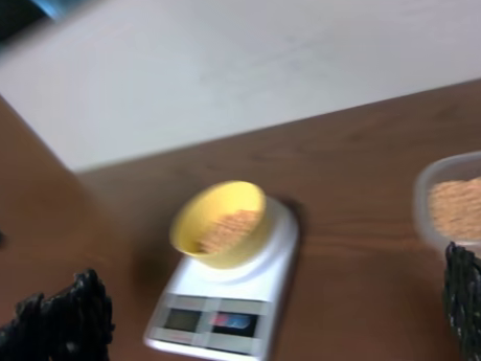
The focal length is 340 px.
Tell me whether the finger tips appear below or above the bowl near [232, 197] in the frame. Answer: The finger tips appear below the bowl near [232, 197] in the frame.
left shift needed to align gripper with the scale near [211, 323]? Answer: Yes
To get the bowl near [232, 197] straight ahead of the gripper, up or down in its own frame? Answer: Shift down.
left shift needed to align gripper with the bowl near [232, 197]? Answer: Yes
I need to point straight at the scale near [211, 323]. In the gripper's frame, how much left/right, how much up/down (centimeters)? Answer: It's 5.9 centimeters left and 23.9 centimeters down.
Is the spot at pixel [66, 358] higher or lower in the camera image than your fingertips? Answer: The spot at pixel [66, 358] is lower in the camera image.
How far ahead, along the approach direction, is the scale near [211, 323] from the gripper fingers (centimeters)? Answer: It's 19.9 centimeters.
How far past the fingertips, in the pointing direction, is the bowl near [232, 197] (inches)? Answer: About 13.0 inches along the axis.
